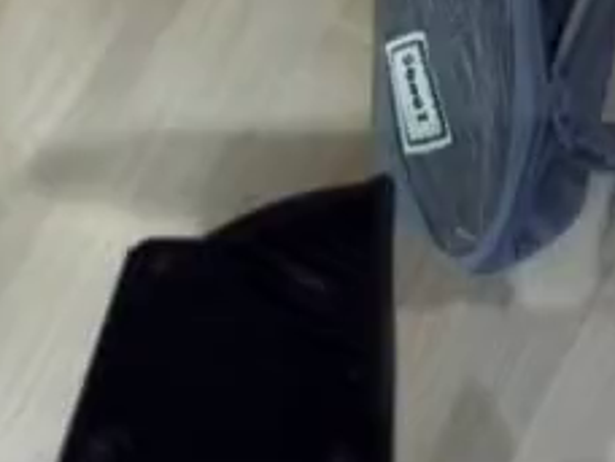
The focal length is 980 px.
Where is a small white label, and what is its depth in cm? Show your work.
Position in the image: (422, 125)
Edges: (401, 38), (429, 149)
Apparent size = sqrt((429 - 401)^2 + (149 - 38)^2) = 114 px
True size ≈ 3.7 cm
Distance = focal length * true size / apparent size = 980 * 3.7 / 114 = 31.8 cm
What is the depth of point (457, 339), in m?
0.35
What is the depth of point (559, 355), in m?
0.36
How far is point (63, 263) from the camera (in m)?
0.34
